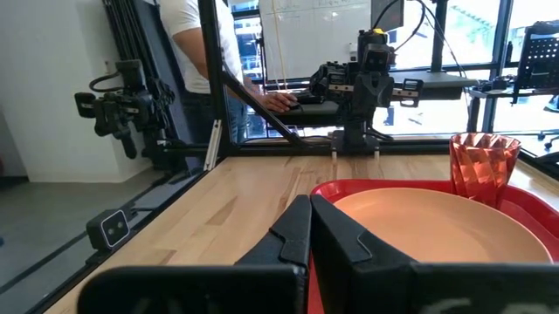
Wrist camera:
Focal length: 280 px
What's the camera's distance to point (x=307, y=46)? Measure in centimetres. 308.8
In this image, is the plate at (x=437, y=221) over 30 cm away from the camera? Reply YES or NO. YES
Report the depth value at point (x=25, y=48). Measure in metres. 2.513
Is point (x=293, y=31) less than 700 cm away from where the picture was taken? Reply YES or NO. YES
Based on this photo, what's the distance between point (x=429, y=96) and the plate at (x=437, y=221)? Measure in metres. 0.680
